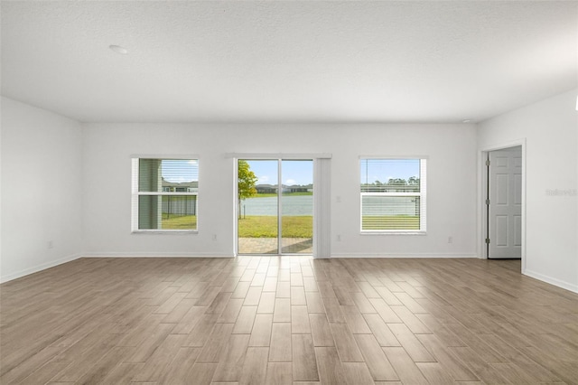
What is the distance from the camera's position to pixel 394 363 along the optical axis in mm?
2191

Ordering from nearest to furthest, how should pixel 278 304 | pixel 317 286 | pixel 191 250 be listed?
pixel 278 304, pixel 317 286, pixel 191 250

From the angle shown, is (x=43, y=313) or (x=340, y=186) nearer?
(x=43, y=313)

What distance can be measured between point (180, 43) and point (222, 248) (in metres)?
4.07

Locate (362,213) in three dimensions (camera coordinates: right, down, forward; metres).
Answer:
(1.52, 0.44, 6.03)

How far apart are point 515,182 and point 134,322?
677 cm

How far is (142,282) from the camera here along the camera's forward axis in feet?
13.8

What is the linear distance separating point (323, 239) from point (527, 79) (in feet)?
13.1

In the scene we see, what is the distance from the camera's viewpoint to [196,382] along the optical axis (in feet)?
6.46

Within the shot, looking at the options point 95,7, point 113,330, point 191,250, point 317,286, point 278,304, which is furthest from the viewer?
point 191,250

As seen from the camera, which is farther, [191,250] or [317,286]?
[191,250]

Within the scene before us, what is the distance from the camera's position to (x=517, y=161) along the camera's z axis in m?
5.73

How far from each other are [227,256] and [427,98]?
4545 millimetres

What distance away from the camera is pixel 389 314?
308 centimetres

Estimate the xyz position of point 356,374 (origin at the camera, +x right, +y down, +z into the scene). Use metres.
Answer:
(0.47, 1.28, 2.06)

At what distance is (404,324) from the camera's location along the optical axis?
284 cm

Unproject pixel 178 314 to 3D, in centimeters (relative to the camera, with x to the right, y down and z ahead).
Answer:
(-117, 129, 308)

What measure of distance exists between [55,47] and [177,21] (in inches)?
55.9

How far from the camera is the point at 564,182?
4094 mm

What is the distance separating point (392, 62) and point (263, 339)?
304 cm

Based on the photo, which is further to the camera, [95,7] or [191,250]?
[191,250]

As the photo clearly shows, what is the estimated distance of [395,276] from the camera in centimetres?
456

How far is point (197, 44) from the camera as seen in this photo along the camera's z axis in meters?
2.77
